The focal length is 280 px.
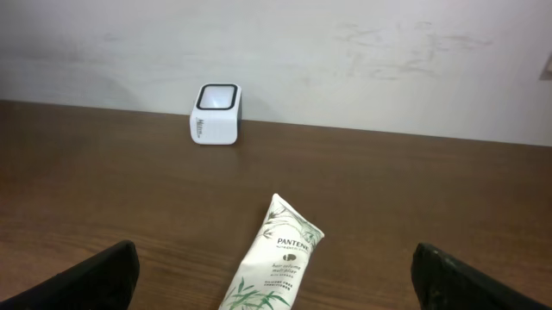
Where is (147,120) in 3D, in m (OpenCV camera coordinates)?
(-0.298, -0.078, 0.663)

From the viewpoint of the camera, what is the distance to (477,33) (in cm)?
48.7

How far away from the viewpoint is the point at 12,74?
2.451ft

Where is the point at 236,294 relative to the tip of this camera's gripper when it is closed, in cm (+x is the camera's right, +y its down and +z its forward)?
(-3.0, 8.3, 13.7)

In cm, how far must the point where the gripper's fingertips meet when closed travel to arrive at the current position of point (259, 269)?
17.8

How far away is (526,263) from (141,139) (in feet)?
2.061

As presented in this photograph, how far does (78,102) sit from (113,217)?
543 mm

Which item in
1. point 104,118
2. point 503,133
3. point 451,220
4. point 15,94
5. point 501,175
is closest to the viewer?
point 451,220

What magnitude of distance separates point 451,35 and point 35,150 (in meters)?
0.803

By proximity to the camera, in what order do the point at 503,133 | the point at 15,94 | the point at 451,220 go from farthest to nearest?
the point at 15,94 → the point at 503,133 → the point at 451,220

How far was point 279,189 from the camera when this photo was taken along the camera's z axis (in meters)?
0.423

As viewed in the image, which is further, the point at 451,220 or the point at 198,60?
the point at 198,60

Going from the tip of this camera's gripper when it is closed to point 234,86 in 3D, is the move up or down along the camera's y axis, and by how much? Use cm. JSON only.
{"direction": "up", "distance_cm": 17.7}

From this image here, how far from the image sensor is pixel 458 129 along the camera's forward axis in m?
0.573

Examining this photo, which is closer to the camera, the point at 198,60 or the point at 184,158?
the point at 184,158

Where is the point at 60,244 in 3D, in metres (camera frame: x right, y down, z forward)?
(-0.248, 0.107, 0.324)

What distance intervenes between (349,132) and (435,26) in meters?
0.246

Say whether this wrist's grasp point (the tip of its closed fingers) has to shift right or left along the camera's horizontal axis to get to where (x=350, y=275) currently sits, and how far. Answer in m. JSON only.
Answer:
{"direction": "right", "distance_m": 0.080}

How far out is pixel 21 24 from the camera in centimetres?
67.1

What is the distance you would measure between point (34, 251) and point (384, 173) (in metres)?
0.484

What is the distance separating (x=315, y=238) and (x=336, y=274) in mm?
41

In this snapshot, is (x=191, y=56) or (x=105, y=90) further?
(x=105, y=90)

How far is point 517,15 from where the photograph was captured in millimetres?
464

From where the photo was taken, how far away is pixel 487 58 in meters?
0.502

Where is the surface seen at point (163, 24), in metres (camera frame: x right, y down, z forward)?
(-0.237, -0.279, 0.598)

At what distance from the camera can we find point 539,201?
40.0 cm

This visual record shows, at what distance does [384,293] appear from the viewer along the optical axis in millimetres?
271
